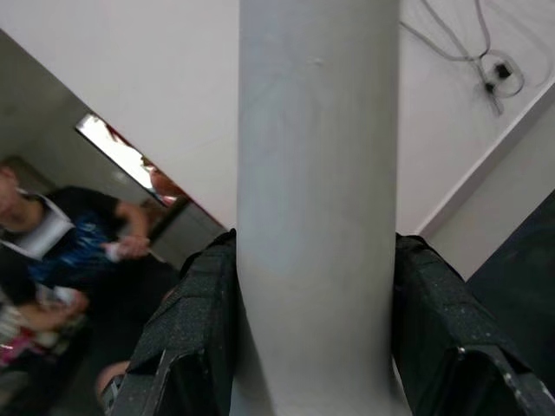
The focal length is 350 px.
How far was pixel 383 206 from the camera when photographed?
2.98 inches

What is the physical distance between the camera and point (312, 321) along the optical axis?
72mm

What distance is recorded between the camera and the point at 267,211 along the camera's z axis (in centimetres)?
7.2

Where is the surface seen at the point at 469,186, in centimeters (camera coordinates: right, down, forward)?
(50.8, -4.7, 92.5)

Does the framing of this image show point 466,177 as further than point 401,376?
Yes

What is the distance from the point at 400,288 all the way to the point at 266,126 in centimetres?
4.7

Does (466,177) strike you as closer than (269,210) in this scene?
No

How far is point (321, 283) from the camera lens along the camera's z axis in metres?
0.07

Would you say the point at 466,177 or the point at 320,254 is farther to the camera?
the point at 466,177

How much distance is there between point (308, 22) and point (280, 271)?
0.05 metres

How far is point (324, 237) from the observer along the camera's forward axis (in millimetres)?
71

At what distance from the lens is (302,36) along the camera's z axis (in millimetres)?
69

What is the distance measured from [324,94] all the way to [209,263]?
1.68 inches

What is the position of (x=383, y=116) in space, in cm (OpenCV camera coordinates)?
(2.2, -1.8, 7.3)

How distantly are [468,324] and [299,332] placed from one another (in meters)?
0.03

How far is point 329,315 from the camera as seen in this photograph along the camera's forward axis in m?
0.07

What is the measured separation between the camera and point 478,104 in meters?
0.92
